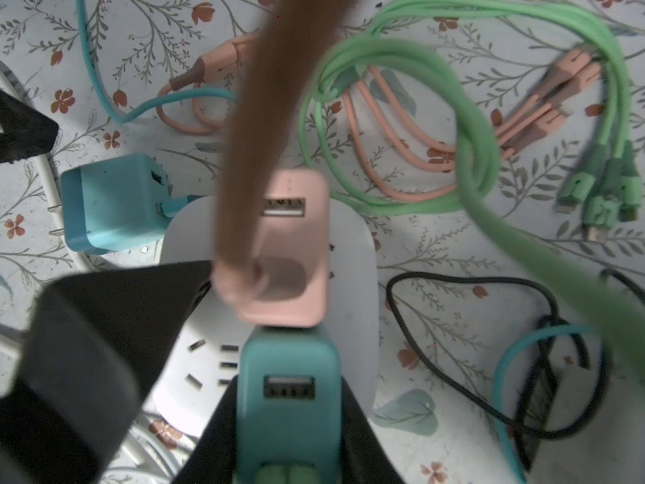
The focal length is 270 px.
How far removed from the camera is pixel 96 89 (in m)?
0.153

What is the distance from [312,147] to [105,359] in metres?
0.141

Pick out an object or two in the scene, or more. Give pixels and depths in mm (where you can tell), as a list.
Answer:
- pink plug (294, 251): 71 mm
- brownish cable (264, 105)
- teal plug (288, 364): 68 mm
- white power strip (352, 259): 118 mm
- black cord (449, 278)

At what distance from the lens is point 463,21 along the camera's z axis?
6.69 inches

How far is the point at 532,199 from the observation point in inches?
6.19

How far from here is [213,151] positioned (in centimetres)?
15.4

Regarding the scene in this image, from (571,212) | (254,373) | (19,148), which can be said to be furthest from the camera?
(571,212)

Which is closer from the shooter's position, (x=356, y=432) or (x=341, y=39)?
(x=356, y=432)

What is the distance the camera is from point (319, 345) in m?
0.070

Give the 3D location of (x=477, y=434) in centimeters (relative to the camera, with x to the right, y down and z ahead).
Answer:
(7.2, 8.5, 14.1)

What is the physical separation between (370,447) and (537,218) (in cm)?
14.6

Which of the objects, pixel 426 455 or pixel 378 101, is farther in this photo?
pixel 378 101

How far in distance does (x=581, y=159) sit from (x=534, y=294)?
2.88 inches

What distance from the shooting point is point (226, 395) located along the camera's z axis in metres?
0.079

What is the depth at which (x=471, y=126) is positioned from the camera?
157 millimetres

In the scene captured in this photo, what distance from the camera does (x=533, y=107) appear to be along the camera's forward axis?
0.530 ft

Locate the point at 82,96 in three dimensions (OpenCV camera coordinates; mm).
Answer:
(-155, -88, 155)

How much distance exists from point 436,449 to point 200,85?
0.224 meters
